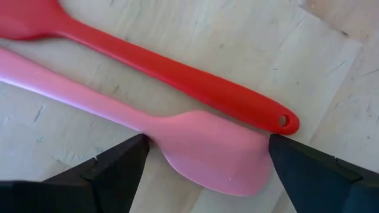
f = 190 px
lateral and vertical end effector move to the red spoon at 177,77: left by 1.6 cm, up by 3.9 cm
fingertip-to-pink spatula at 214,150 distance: 1.9 cm
